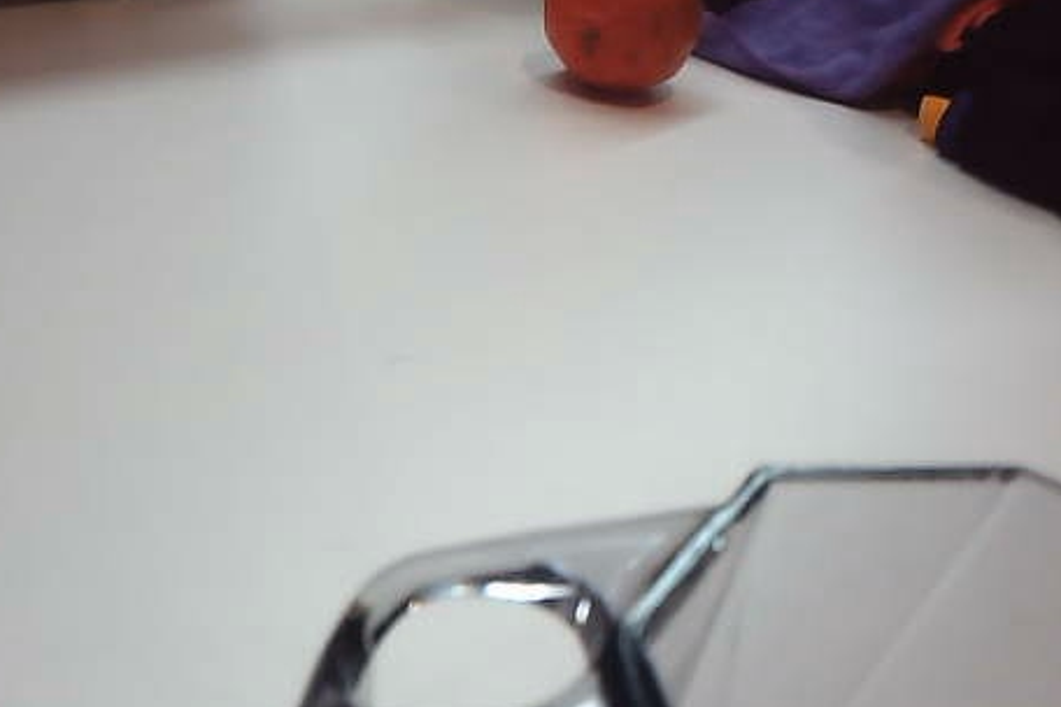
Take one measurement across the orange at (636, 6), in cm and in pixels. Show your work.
Actual span ~ 7.6 cm
Edges: (543, 6), (701, 6)
Apparent span = 701 - 543 = 158 px
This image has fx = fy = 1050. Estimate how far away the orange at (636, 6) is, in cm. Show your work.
Distance from the camera = focal length * actual span / apparent span = 1050 * 7.6 / 158 = 50.5 cm
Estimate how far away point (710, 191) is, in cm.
45.4
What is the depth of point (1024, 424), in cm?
33.1
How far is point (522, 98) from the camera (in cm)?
51.8
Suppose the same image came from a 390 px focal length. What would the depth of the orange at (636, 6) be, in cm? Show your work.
Distance from the camera = focal length * actual span / apparent span = 390 * 7.6 / 158 = 18.8 cm
